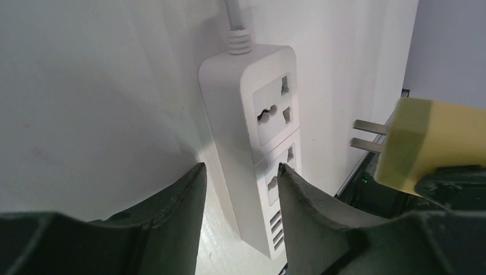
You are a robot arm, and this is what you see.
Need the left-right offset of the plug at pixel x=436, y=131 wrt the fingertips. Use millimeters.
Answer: 75 mm right
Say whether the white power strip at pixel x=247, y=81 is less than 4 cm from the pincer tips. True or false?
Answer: false
